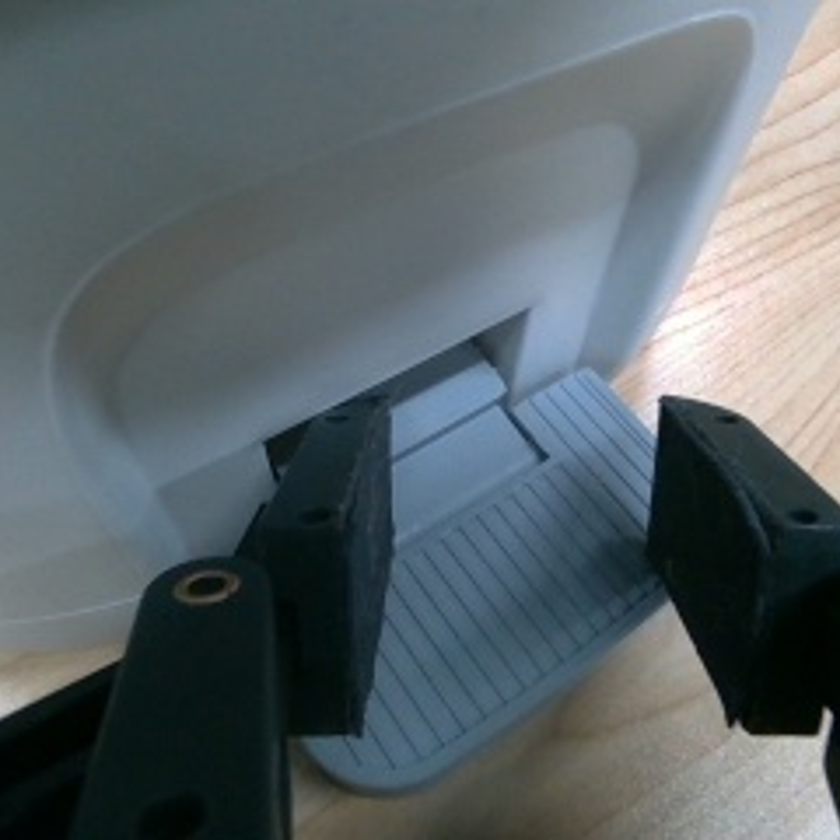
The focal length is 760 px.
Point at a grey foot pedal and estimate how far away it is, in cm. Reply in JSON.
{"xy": [526, 586], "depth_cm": 9.5}
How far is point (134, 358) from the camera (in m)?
0.065
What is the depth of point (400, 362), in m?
0.083
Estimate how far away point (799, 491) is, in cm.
7.3
